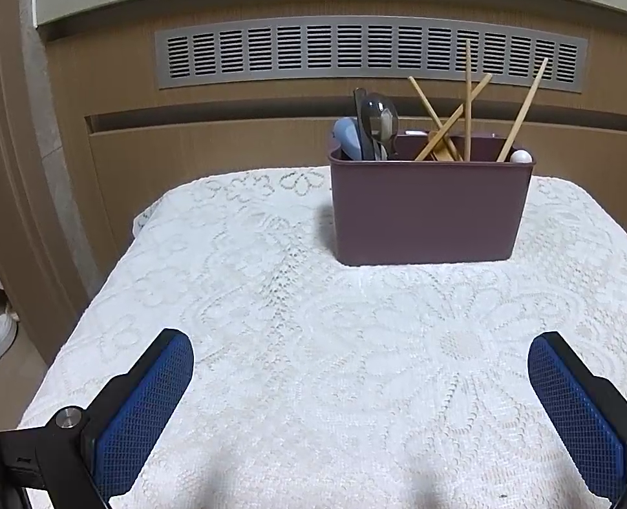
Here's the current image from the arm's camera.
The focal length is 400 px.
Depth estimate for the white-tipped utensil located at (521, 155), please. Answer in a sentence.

It's about 315 mm away.

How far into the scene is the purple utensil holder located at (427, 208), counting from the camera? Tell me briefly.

Depth: 336 mm.

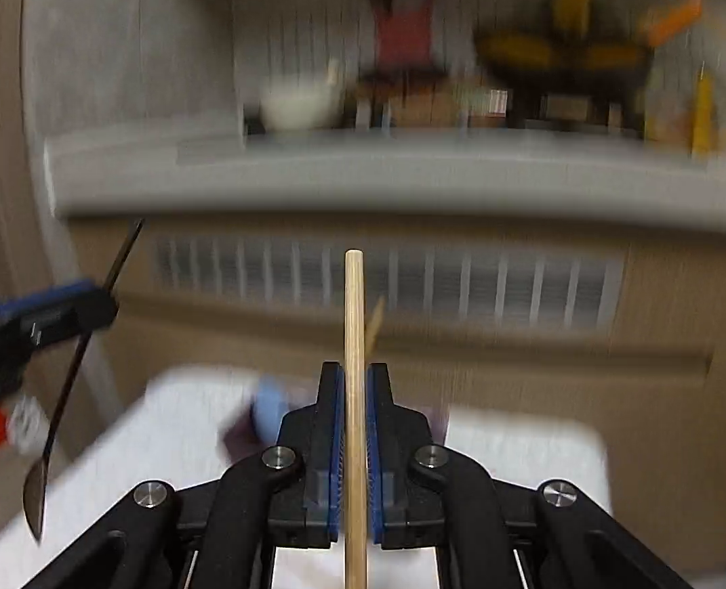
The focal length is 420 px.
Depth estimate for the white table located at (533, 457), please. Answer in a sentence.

It's about 415 mm away.

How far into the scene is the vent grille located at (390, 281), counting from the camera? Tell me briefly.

Depth: 444 mm.

